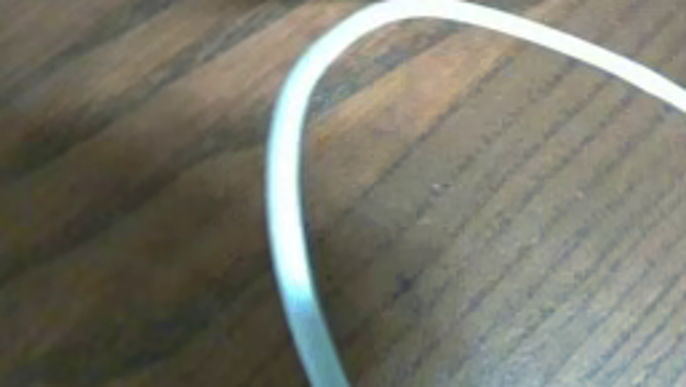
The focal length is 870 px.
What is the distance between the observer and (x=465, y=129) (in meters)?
0.145

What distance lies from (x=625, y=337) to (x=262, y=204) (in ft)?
0.208

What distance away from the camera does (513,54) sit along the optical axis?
148mm

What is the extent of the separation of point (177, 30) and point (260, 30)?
13 millimetres

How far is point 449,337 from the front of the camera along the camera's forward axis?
0.456 feet

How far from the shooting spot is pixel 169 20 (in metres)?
0.147

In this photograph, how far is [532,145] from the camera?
5.72 inches

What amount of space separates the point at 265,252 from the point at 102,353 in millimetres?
28

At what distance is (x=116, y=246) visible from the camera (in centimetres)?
14.0

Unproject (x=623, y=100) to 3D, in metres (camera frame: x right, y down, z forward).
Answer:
(0.049, -0.016, 0.147)

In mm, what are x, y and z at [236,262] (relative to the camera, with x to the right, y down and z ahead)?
(-16, 11, 140)

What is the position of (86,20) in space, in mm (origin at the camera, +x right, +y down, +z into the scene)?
(-40, -28, 146)

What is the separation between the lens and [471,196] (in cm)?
14.3

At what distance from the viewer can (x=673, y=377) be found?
0.139 m

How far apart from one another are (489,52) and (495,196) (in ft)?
0.083

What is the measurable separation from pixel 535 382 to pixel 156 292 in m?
0.061

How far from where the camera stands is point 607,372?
13.9 cm

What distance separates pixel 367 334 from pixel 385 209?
20 millimetres
